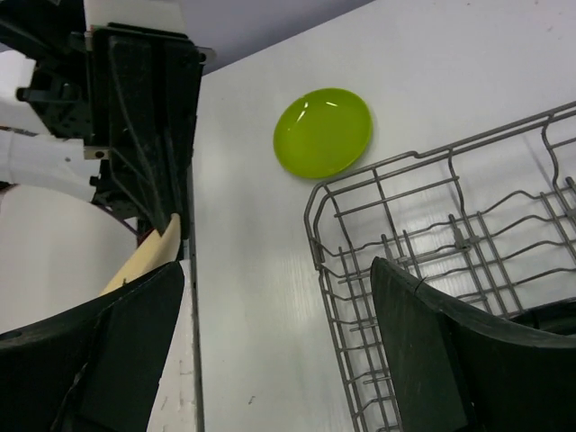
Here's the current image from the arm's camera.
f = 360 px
Let me check the distance from pixel [562, 239] to pixel [217, 210]. [cm] Round it.

45 centimetres

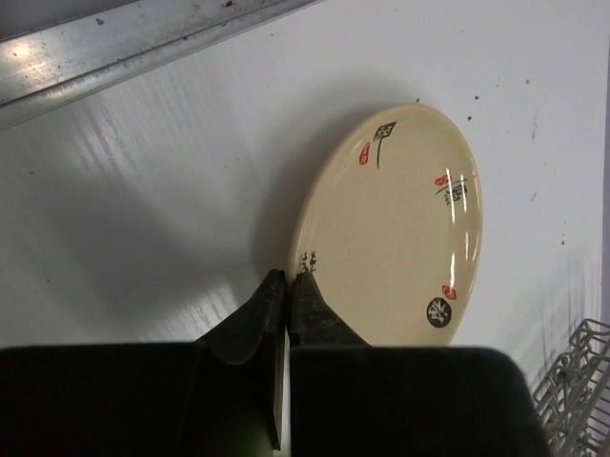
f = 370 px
Let me check the distance from pixel [120, 418] to pixel [247, 30]. [cm] Round it.

13 centimetres

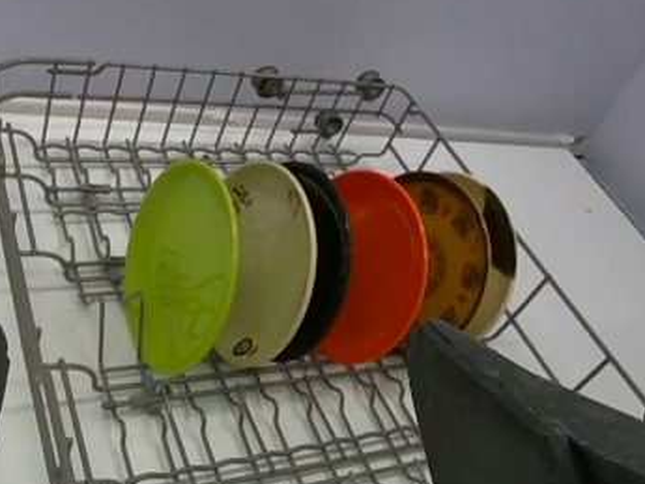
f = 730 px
Let me check the distance from pixel [573, 273] to pixel [73, 314]. [cm] Round it.

53 centimetres

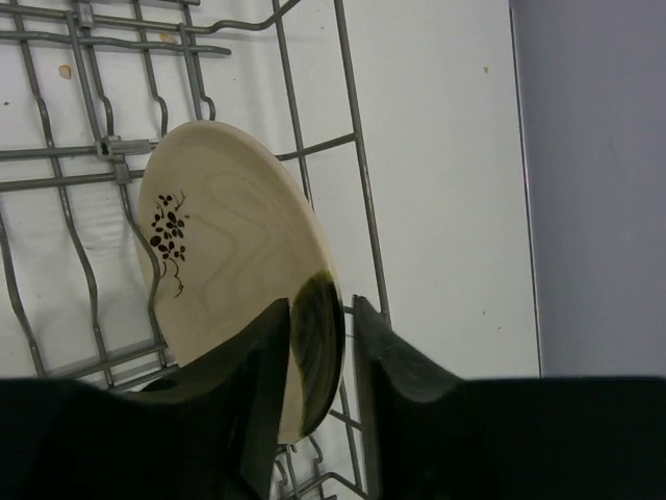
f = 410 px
Let me check the distance from pixel [561, 392] to pixel [610, 190]. [cm] Round it.

54 centimetres

